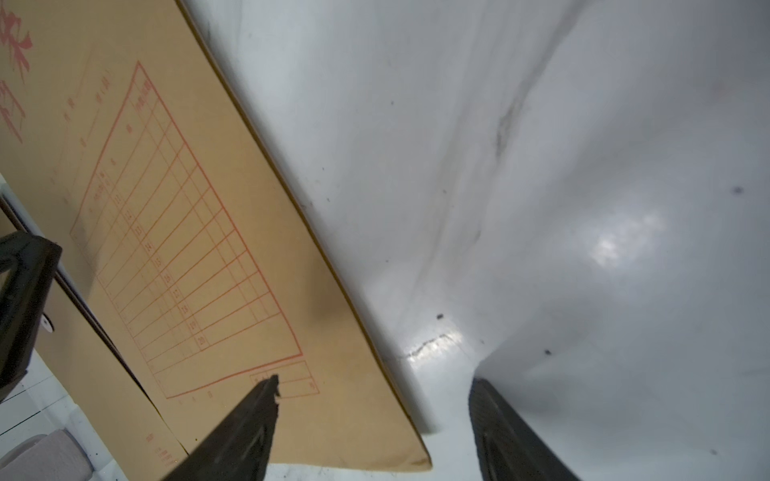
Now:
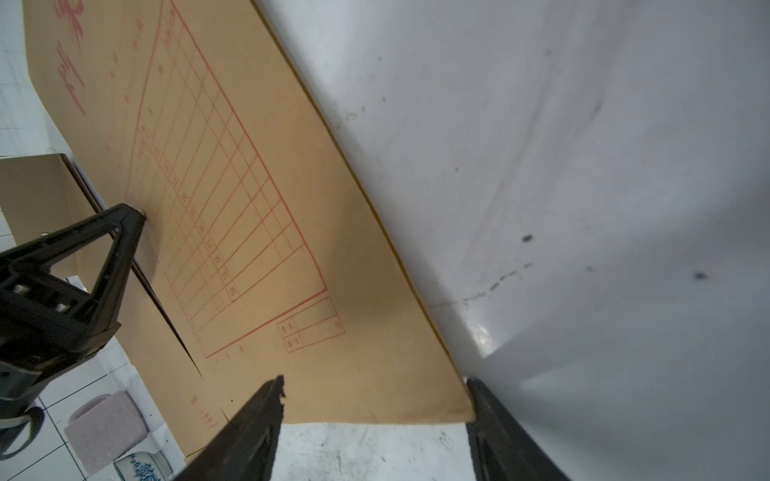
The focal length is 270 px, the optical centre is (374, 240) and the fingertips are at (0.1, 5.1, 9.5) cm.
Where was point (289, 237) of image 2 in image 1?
[265, 304]
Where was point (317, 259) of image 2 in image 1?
[293, 327]
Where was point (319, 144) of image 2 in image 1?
[297, 237]
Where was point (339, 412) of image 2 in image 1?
[312, 457]
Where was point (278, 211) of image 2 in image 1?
[254, 280]
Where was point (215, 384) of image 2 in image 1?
[177, 423]
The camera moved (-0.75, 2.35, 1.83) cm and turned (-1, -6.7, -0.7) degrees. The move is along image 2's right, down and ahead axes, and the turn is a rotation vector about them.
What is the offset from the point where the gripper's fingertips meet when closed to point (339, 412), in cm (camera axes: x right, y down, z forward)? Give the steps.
Same point in image 1: (312, 457)
Lens distortion: small, but non-square pixels can throw off triangulation
Depth by eye ≈ 13.7 cm
Right of the camera ≈ -1.8 cm
Down from the camera ≈ 8.2 cm
From the fingertips = (right, down, depth) - fingertips = (-1.8, 8.2, 13.7) - (0.1, 5.1, 9.5) = (-1.9, 3.1, 4.2) cm
Between the fingers? no
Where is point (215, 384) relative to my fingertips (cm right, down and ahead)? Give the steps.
Same point in image 1: (177, 423)
Lens distortion: small, but non-square pixels can throw off triangulation
Depth by eye ≈ 22.5 cm
Right of the camera ≈ -13.3 cm
Down from the camera ≈ 11.2 cm
From the fingertips = (right, down, depth) - fingertips = (-13.3, 11.2, 22.5) - (0.1, 5.1, 9.5) = (-13.4, 6.1, 13.0) cm
Between the fingers? no
